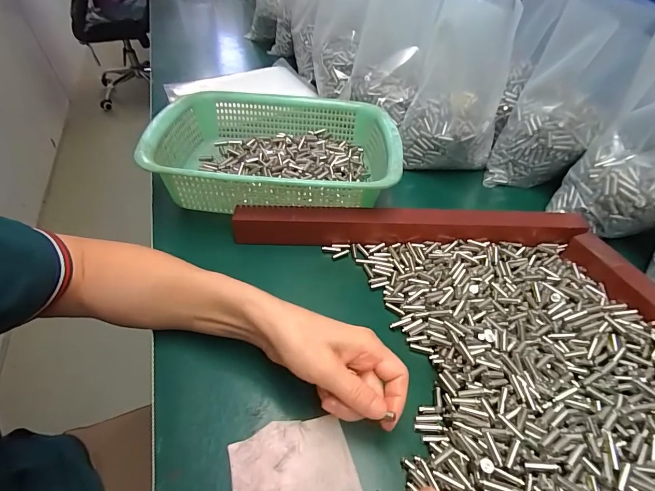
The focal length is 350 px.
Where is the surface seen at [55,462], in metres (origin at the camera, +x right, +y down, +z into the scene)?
(-0.280, 0.223, 0.361)

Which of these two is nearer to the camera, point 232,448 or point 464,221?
point 232,448

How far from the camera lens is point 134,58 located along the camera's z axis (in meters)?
2.087

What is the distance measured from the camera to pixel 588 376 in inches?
11.88

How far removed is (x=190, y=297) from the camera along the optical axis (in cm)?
28.8

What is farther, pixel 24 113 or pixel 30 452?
pixel 24 113

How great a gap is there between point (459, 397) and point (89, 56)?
2426mm

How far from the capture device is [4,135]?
5.395 feet

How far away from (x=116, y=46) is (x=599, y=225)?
238.3 centimetres

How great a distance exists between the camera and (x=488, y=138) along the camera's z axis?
19.25 inches

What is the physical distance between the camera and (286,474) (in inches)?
9.71

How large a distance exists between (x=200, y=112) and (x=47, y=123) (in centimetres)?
173.3

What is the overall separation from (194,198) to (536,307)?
0.376 m

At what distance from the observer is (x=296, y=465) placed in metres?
0.251

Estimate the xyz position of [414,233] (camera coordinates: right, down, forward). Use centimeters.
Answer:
(10.2, -1.4, 41.1)

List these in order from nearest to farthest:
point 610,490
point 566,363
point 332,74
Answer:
point 610,490 → point 566,363 → point 332,74

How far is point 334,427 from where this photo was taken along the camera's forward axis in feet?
0.893

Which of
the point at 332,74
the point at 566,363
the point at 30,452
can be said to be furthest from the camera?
the point at 332,74

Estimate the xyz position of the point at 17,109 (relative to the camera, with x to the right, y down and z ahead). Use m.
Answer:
(-1.455, -0.639, 1.650)

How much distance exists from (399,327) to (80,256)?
0.962 ft

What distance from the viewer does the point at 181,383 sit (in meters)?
0.293

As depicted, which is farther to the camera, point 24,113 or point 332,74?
point 24,113

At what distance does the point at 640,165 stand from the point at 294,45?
2.090ft
